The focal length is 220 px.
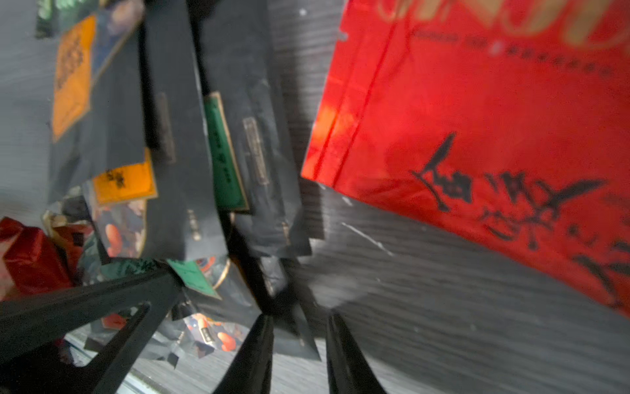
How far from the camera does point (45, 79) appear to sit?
135mm

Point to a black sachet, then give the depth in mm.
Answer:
(300, 340), 97 mm

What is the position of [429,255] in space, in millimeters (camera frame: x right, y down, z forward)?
(41, 18, 73)

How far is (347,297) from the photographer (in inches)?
3.55

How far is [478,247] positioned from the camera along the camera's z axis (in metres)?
0.066

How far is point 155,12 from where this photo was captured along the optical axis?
0.063 metres

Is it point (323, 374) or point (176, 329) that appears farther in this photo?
point (176, 329)

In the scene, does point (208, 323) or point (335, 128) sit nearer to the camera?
point (335, 128)

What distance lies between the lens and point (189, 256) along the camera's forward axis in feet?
0.239

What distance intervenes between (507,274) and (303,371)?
100 mm

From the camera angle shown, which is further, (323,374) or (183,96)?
(323,374)

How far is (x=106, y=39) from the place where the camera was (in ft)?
0.220

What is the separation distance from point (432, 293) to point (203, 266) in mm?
87

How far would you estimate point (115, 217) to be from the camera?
8.4cm

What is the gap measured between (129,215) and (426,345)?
0.386 feet

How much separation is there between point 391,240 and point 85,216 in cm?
18.6

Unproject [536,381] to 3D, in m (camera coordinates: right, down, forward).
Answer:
(0.073, 0.054, 0.070)

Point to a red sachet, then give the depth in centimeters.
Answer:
(477,136), 4.9 centimeters

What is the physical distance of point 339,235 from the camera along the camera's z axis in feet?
0.275
